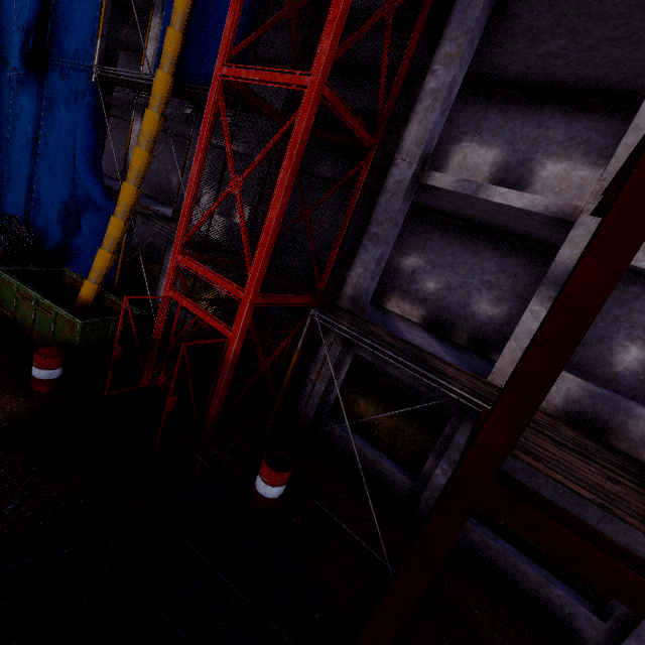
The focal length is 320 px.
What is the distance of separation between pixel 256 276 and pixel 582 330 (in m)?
5.10

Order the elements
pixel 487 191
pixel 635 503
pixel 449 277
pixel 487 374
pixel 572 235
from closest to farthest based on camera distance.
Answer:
pixel 635 503 → pixel 572 235 → pixel 487 191 → pixel 487 374 → pixel 449 277

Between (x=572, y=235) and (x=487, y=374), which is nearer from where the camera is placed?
(x=572, y=235)

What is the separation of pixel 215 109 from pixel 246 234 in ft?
9.12

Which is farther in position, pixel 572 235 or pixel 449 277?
pixel 449 277

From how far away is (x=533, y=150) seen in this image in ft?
31.7

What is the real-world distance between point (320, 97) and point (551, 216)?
4.99 m

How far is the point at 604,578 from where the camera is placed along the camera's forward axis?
9.62 feet

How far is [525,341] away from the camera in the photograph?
21.2ft

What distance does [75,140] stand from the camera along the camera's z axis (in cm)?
1241

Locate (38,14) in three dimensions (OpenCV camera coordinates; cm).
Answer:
(-1104, -1199, 1255)

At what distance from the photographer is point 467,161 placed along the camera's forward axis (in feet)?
34.8

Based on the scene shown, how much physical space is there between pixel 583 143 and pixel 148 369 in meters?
13.4

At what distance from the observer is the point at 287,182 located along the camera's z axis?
19.4 feet

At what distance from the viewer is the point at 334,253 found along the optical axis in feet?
27.2

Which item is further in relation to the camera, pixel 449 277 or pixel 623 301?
pixel 449 277

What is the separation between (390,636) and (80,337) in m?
8.56

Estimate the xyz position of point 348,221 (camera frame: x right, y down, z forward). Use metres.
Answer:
(0.65, -2.55, 8.11)

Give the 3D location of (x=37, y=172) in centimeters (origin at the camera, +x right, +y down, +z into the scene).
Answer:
(-1274, -670, 1443)

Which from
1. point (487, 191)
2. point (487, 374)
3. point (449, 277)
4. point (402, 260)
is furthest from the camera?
point (402, 260)

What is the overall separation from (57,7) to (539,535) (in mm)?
21325

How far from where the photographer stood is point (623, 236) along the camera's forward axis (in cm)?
276

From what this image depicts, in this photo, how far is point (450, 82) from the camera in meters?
7.00
